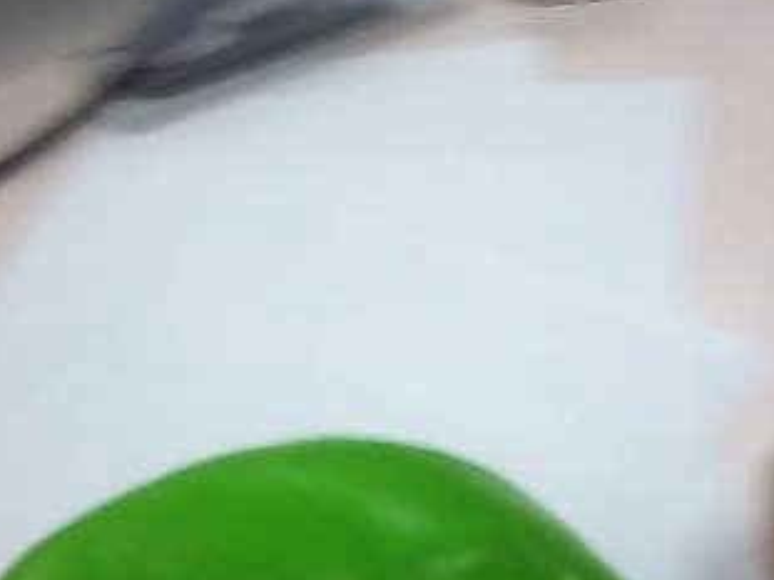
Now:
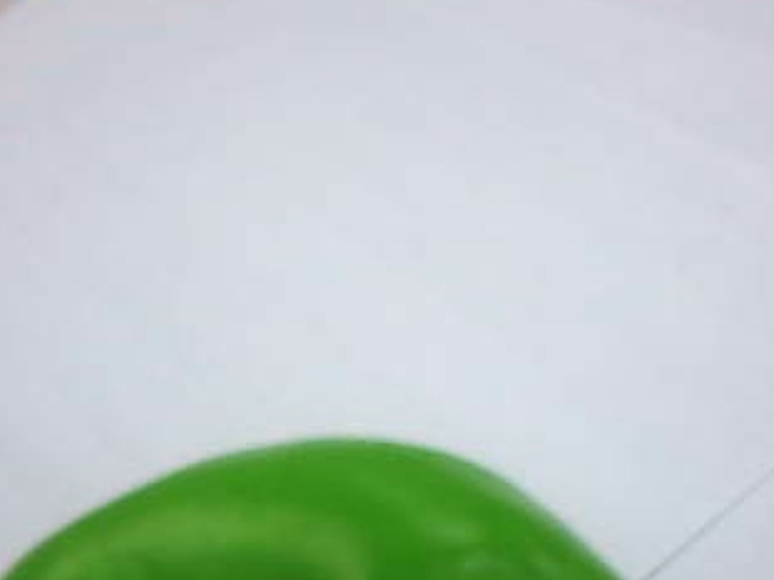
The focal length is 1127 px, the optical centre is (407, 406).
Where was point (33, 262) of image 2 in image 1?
[63, 522]
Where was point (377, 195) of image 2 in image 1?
[305, 390]
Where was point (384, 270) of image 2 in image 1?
hidden
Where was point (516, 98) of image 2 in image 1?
[394, 269]
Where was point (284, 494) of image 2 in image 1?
moved
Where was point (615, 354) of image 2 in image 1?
hidden
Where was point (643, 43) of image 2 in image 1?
[484, 187]
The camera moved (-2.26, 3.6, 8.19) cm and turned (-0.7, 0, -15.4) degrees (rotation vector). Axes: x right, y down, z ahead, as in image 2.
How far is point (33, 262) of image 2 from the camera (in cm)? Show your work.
Match in image 1: (63, 522)
Lens distortion: small
Corrected for the turn = (63, 522) rotated by (0.7, 0, 15.4) degrees = (47, 413)
Parallax in y = 413 - 262 = 151 px
Pixels from centre = 413 - 406 = 7 px
Depth = (focal length * move down - pixels from centre * move ahead) / parallax = (1127 * 3.6 - 7 * 8.19) / 151 = (4057.2 - 57.33) / 151 = 3999.87 / 151 = 26.5 cm
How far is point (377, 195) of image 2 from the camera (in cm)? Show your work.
Match in image 1: (305, 390)
Lens distortion: small
Corrected for the turn = (305, 390) rotated by (0.7, 0, 15.4) degrees = (315, 350)
Parallax in y = 350 - 195 = 155 px
Pixels from centre = 350 - 406 = -56 px
Depth = (focal length * move down - pixels from centre * move ahead) / parallax = (1127 * 3.6 - (-56) * 8.19) / 155 = (4057.2 - (-458.64)) / 155 = 4515.84 / 155 = 29.1 cm
